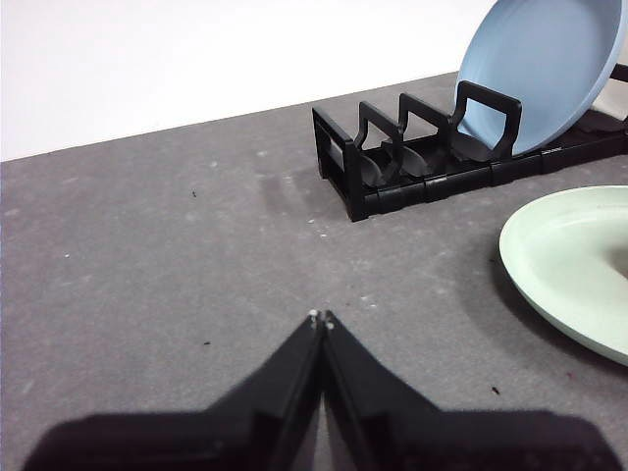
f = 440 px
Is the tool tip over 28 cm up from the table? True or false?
false
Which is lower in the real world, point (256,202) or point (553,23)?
Point (256,202) is lower.
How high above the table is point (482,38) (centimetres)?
Its height is 10.7 cm.
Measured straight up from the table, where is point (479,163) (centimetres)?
Its height is 1.8 cm.
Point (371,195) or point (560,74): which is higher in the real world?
Point (560,74) is higher.
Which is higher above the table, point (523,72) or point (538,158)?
It's point (523,72).
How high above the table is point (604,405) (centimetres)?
Its height is 0.0 cm.
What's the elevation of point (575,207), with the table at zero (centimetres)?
It's 1.8 cm up.
